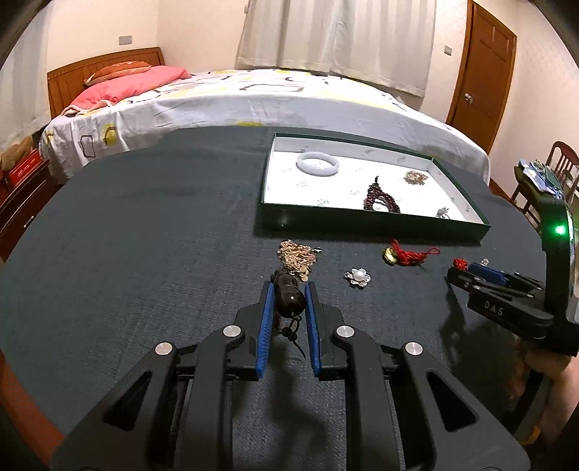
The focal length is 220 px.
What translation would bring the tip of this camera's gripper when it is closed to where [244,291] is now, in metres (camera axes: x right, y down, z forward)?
(-0.038, 0.014, 0.051)

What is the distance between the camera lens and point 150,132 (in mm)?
566

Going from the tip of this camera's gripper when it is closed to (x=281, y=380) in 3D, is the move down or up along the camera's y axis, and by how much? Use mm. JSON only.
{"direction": "down", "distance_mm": 67}

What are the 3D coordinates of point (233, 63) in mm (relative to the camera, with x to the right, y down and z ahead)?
(-502, -1514, 1512)

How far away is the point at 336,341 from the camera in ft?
0.245

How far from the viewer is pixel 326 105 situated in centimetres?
53.0

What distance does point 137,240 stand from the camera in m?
0.208

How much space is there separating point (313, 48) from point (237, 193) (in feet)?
5.973

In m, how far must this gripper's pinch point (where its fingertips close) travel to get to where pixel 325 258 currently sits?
0.093

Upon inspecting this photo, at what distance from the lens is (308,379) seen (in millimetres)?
133

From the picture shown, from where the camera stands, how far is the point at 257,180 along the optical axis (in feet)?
0.999

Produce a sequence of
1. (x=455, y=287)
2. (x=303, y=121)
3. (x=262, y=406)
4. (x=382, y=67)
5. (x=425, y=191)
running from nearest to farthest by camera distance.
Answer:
(x=262, y=406) → (x=455, y=287) → (x=425, y=191) → (x=303, y=121) → (x=382, y=67)

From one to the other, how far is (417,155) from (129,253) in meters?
0.501

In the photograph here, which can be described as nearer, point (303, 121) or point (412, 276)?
point (412, 276)

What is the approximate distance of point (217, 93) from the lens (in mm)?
551

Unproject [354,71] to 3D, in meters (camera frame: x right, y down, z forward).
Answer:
(0.539, -1.349, 1.443)

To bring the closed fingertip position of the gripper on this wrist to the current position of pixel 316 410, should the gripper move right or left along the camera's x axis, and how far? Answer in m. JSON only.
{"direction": "right", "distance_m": 0.018}

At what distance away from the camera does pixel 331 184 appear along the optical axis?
12.28 inches

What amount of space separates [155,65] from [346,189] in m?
2.276

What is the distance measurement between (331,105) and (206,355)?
62.2 cm

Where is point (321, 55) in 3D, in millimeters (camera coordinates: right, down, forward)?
(256, -1449, 1375)

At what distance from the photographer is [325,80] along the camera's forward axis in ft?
3.675

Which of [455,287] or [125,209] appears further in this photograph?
[125,209]

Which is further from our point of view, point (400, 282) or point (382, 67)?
point (382, 67)

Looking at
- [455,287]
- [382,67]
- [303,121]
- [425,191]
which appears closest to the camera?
[455,287]

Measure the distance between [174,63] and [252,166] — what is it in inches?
85.41

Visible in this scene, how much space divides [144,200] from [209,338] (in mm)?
267
